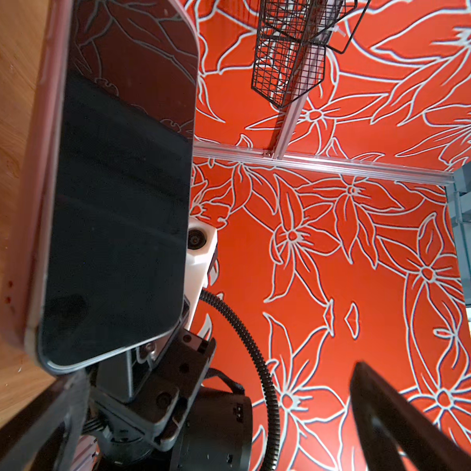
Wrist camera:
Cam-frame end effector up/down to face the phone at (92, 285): up
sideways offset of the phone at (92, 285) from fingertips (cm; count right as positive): -4
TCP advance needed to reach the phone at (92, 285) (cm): 1
